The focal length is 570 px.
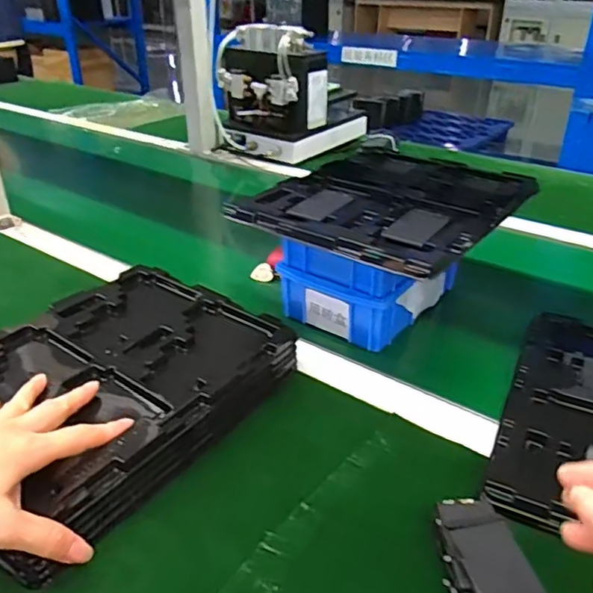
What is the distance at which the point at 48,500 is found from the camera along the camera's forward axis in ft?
1.161

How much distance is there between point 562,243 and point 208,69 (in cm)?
71.0

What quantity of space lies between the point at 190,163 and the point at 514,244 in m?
0.663

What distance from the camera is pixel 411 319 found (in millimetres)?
606

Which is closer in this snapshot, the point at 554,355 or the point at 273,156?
the point at 554,355

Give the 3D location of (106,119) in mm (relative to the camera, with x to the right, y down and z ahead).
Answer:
(-482, -448, 1448)

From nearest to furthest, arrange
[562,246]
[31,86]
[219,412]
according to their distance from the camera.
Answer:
[219,412], [562,246], [31,86]

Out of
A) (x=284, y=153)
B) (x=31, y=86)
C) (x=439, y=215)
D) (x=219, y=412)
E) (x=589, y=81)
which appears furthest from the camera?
(x=589, y=81)

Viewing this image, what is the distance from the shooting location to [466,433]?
1.519ft

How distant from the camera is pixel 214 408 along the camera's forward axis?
1.465ft

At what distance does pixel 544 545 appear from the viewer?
349 mm

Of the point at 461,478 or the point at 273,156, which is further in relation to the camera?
the point at 273,156

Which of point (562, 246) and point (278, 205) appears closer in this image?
point (278, 205)

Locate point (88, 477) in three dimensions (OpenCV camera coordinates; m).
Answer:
(-0.136, 0.119, 0.374)

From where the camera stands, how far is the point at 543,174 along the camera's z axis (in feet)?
3.326

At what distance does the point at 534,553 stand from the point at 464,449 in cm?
10.5

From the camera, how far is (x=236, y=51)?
3.628 feet

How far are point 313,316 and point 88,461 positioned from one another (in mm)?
281

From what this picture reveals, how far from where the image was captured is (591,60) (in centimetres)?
221.0

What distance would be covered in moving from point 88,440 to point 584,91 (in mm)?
2482

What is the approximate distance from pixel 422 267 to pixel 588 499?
0.735 feet

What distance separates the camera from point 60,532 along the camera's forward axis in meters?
0.339

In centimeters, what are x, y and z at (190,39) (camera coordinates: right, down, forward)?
(-19.9, -48.4, 107.5)
